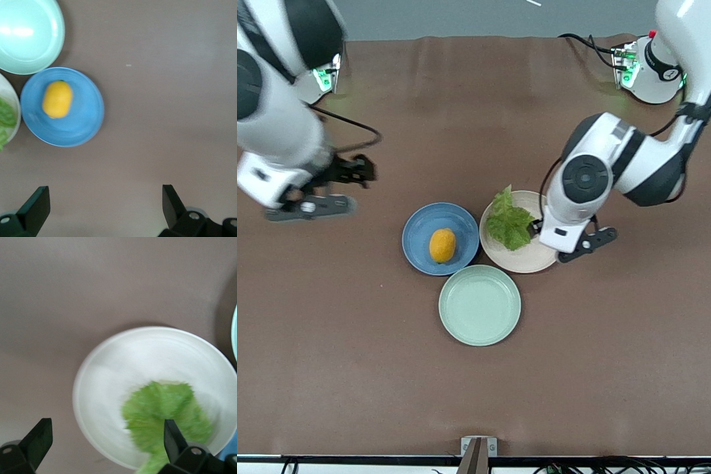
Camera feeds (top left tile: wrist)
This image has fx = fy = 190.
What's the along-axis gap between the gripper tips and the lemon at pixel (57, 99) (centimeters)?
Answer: 26.0cm.
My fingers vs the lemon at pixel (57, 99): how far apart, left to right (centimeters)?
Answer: Left by 11.9cm.
